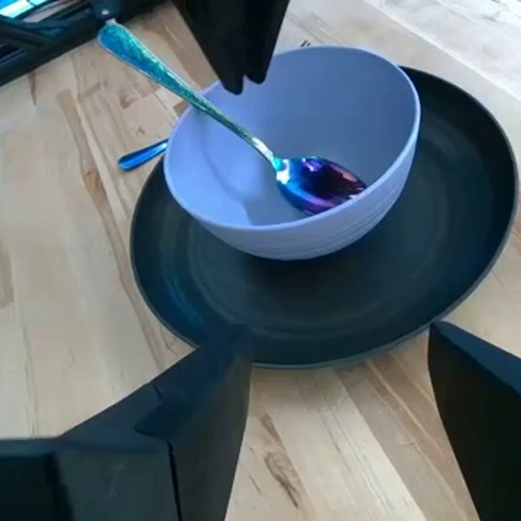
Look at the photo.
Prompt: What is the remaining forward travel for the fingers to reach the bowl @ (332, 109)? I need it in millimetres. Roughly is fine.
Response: 242 mm forward.

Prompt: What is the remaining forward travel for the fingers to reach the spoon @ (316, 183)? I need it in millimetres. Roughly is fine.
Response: 223 mm forward.

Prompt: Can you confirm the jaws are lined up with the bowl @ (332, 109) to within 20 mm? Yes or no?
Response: No

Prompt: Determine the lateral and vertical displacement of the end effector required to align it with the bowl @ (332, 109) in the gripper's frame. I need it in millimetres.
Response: 9 mm right, 41 mm up.

